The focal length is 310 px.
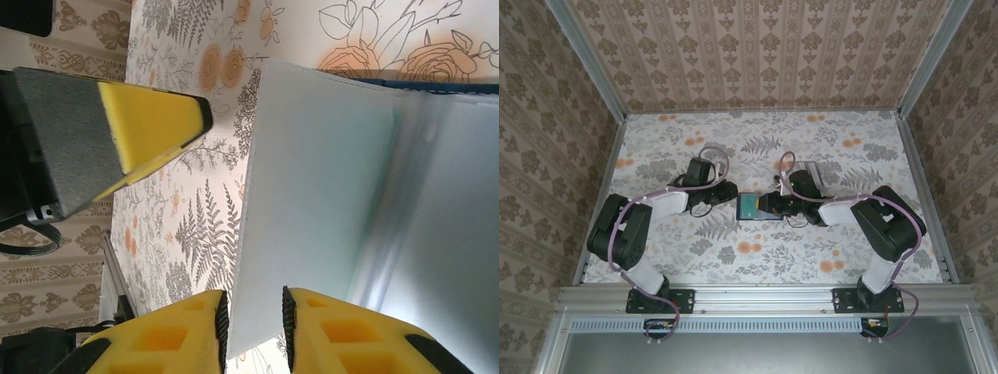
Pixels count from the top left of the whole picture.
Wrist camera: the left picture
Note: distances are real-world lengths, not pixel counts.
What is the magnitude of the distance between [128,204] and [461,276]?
465 mm

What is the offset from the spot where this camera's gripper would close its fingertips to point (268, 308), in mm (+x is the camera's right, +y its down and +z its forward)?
(5, 6, 11)

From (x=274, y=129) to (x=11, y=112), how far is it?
0.359ft

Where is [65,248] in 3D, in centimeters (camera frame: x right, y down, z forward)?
(-38.6, 12.9, 62.3)

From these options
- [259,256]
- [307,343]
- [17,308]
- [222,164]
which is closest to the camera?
[307,343]

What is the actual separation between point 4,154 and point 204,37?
0.635 feet

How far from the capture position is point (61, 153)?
116 mm

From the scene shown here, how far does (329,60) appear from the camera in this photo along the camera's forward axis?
14.4 centimetres

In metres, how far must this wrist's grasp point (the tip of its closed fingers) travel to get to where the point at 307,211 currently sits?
0.032

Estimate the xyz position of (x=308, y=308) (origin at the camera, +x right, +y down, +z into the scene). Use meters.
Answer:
(0.014, 0.030, 0.075)

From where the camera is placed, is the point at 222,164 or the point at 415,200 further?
the point at 222,164

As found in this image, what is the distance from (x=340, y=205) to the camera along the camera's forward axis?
0.345 feet

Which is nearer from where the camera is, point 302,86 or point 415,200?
point 302,86

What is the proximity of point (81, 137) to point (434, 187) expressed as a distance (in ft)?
0.420

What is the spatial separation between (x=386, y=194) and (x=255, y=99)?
0.112m

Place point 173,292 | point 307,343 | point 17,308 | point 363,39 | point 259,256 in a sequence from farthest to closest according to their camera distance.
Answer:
point 17,308 → point 173,292 → point 363,39 → point 259,256 → point 307,343

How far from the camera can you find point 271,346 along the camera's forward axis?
0.568ft

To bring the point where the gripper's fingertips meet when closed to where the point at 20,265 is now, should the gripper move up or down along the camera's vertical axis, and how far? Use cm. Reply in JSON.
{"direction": "down", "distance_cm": 11.8}

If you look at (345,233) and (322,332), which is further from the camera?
(345,233)

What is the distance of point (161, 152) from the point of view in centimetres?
12.2

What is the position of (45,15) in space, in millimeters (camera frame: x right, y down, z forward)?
(-101, -84, 147)

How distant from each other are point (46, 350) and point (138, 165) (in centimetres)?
35.2

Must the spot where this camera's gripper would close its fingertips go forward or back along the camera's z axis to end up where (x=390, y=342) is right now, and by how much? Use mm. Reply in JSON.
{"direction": "back", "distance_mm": 34}

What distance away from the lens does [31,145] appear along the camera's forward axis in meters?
0.122

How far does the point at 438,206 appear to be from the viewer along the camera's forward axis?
0.102 metres

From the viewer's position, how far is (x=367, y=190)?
0.112 m

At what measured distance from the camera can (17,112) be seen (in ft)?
0.391
